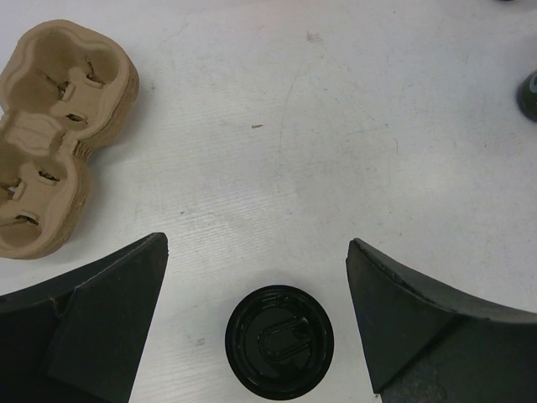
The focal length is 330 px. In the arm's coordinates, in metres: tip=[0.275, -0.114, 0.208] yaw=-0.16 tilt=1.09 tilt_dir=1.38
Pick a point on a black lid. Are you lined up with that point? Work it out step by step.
Black lid: pixel (278, 333)
Going straight down, the gripper lands at: (253, 259)
Gap right in the picture ≈ 0.023 m
Gap up in the picture ≈ -0.064 m
Picture right, in the arm's axes = (cos(yaw), sin(yaw)) = (cos(-0.16), sin(-0.16)) = (0.987, -0.159)
Picture up, in the arm's axes = (-sin(yaw), cos(yaw)) = (0.159, 0.987)
Move = gap right · picture right + gap up · picture up = 0.023 · (0.987, -0.159) + (-0.064) · (0.159, 0.987) = (0.013, -0.067) m
Goal = tip + move = (0.275, -0.114) + (0.013, -0.067) = (0.288, -0.181) m
Distance to move = √(0.013² + (-0.067)²) = 0.068 m
Lined up (within 0.02 m)? 0.068 ≥ 0.02, so no
